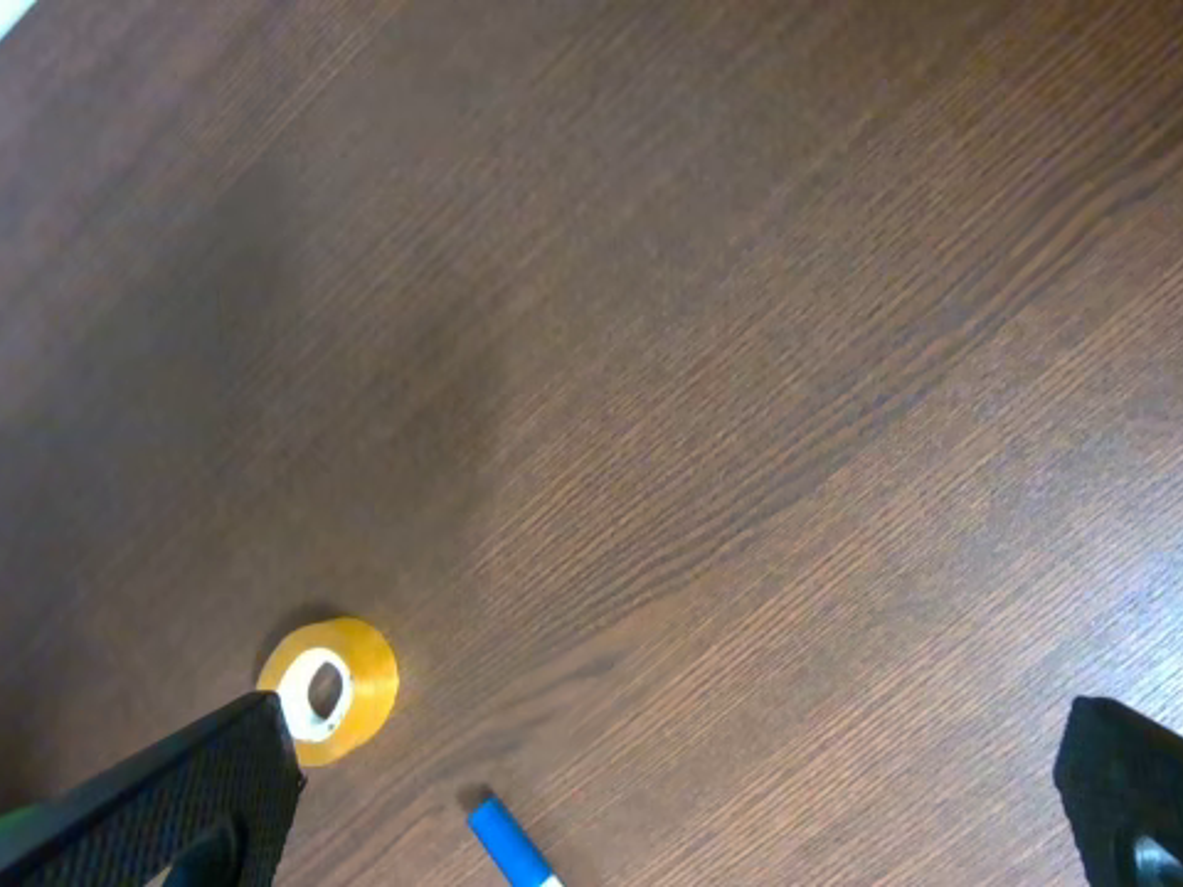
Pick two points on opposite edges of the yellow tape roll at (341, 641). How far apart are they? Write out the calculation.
Physical size ≈ 5.1 cm
Edges: (303, 629), (363, 740)
Apparent size = √((363 − 303)² + (740 − 629)²) = 126 px
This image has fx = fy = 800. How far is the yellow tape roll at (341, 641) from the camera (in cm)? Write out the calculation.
Distance = focal length × physical size ÷ apparent size = 800 × 5.1 ÷ 126 = 32.4 cm
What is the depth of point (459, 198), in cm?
34.0
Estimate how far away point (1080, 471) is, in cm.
28.9
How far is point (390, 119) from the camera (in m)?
0.349
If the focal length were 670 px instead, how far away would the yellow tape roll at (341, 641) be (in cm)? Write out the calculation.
Distance = focal length × physical size ÷ apparent size = 670 × 5.1 ÷ 126 = 27.1 cm
